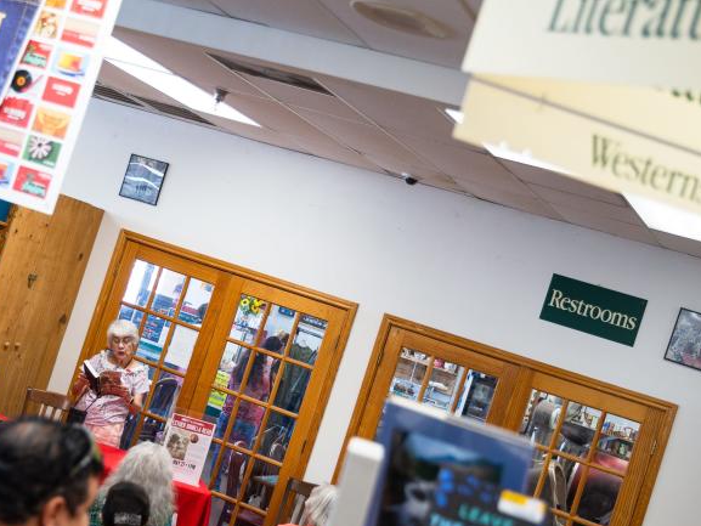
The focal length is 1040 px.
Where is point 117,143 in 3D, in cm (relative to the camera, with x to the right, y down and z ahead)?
(-214, -109, 943)

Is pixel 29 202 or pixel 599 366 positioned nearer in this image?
pixel 29 202

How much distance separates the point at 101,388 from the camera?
695 cm

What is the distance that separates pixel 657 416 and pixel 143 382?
373 centimetres

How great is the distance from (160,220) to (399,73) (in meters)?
4.59

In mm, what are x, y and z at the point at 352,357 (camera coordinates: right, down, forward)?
(17, 770, 8469)

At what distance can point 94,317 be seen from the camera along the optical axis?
9.12 metres

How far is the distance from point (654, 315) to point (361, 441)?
617 centimetres

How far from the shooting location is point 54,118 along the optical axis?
372cm

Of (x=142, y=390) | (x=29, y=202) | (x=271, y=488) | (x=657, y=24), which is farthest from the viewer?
(x=271, y=488)

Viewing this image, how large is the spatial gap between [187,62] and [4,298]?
3.05 m

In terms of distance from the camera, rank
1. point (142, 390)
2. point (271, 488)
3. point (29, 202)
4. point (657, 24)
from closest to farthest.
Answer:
point (657, 24), point (29, 202), point (142, 390), point (271, 488)

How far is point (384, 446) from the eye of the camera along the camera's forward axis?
2065 mm

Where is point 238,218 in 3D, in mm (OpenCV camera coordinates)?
(-968, -389, 8966)

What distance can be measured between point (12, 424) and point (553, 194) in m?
5.36

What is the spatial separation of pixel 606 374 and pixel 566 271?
0.83 meters

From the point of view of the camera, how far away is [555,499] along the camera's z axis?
7.90 meters

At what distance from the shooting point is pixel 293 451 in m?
8.48

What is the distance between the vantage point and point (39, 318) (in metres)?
8.73

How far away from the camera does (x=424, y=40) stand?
4579 millimetres

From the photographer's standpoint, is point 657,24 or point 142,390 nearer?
point 657,24

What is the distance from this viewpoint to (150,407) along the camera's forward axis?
29.0 ft
